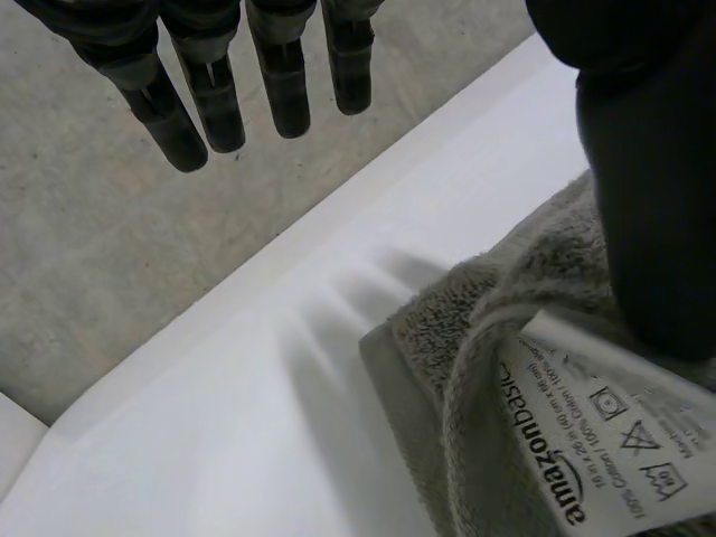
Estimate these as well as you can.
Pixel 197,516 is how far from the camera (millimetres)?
179 mm from the camera.
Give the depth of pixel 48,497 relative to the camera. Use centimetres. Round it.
Looks like 30 cm.
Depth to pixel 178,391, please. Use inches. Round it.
About 12 in from the camera.
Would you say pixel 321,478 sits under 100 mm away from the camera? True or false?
false
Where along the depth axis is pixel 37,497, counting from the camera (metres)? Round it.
Its depth is about 0.32 m.
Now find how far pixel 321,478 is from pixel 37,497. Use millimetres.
Looks like 290 mm.
